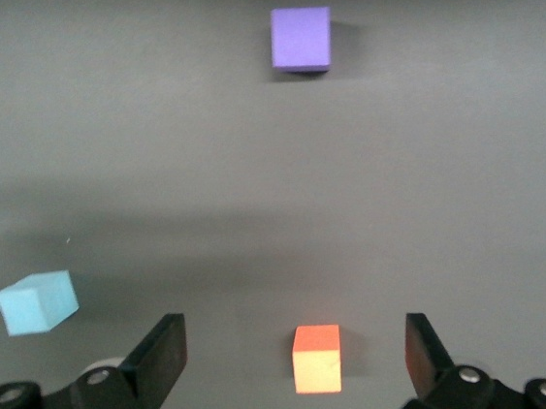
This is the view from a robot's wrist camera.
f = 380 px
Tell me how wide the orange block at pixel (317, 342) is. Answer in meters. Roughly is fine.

Around 0.06 meters, I'd say.

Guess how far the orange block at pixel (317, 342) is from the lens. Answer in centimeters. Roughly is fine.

Maybe 50 centimeters.

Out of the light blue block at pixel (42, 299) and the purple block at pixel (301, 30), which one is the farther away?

The farther one is the light blue block.

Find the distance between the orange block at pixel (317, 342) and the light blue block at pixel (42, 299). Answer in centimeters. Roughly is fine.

It comes to 38 centimeters.

